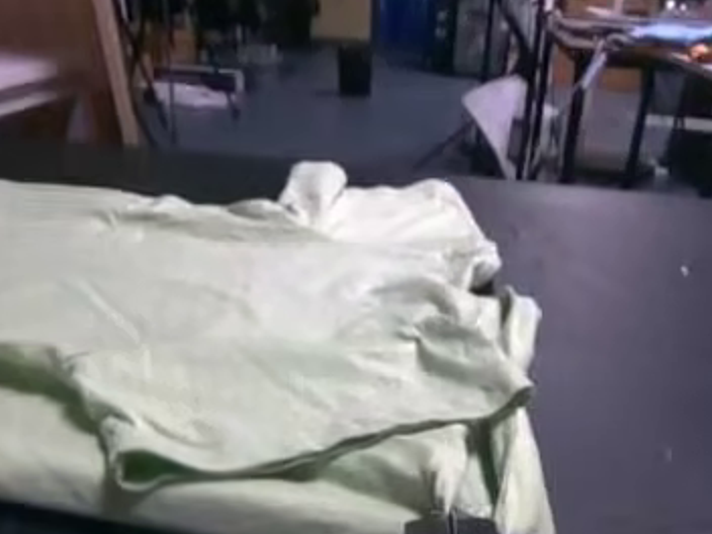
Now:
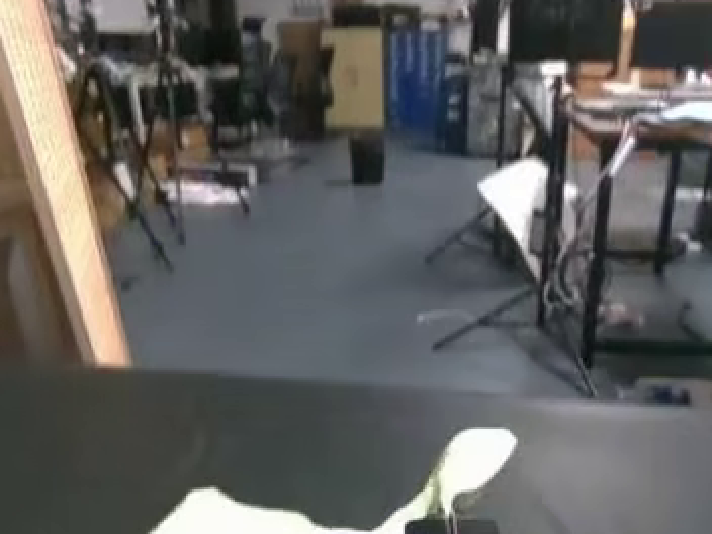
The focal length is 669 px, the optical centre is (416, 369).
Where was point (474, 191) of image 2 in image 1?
[457, 104]
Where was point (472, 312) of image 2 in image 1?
hidden
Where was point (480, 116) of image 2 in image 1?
[467, 34]
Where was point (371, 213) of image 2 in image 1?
[358, 123]
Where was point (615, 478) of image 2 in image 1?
[540, 207]
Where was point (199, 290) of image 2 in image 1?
hidden
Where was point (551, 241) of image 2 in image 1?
[526, 150]
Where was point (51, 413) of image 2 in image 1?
[201, 168]
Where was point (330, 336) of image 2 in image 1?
hidden
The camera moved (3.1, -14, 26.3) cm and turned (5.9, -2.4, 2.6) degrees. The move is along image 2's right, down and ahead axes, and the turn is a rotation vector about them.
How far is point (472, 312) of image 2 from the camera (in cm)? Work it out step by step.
In image 1: hidden, so can't triangulate
Depth ≈ 268.4 cm
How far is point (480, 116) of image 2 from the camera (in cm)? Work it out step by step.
In image 1: (467, 34)
Lens distortion: small
Without the rotation = (467, 34) rotated by (-5.9, 2.4, -2.6) degrees = (479, 113)
Parallax in y = 113 − 116 = -3 px, too small to triangulate
Depth ≈ 588.1 cm
